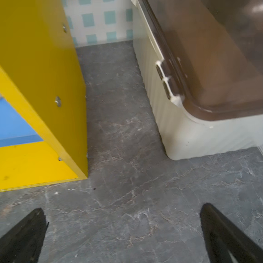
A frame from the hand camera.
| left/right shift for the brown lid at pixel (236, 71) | Right 8.5 cm. |
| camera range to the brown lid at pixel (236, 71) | 11.2 cm. |
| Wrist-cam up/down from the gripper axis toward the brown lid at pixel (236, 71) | Up. |
